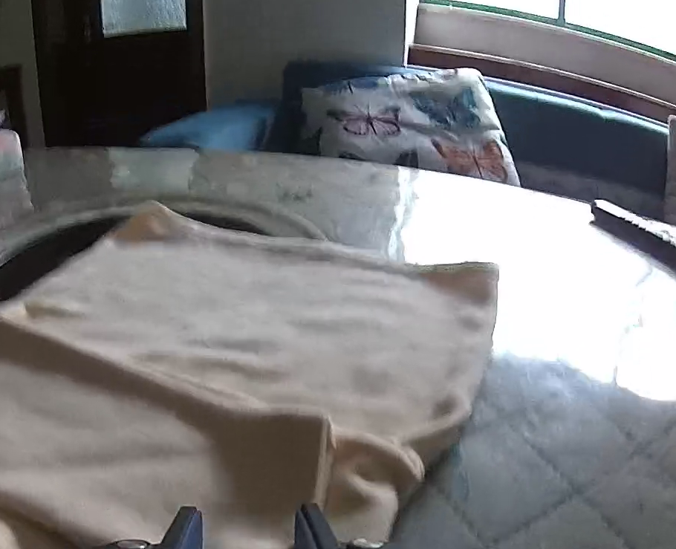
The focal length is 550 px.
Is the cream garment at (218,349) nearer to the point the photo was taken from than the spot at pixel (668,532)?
No
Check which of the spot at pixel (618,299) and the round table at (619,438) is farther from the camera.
The spot at pixel (618,299)
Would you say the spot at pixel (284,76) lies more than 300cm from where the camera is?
No
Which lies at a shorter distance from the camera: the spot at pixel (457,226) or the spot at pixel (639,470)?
The spot at pixel (639,470)
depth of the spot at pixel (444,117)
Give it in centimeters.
162.2cm
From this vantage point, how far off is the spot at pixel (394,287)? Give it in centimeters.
34.5cm
